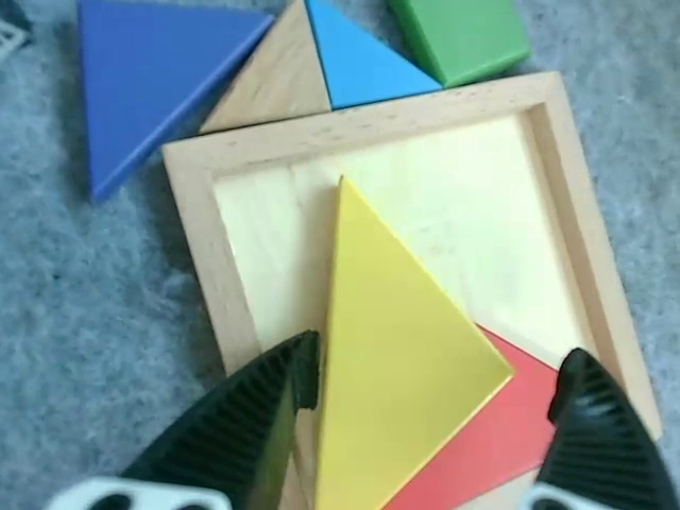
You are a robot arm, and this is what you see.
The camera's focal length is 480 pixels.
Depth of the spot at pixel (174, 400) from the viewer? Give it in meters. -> about 0.115 m
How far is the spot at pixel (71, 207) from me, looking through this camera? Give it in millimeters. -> about 111 mm
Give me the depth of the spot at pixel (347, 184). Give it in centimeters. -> about 12.3 cm
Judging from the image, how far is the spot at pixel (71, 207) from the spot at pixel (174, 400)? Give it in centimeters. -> about 5.1 cm
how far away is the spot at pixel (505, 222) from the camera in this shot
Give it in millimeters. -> about 145 mm
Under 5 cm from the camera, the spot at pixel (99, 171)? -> no
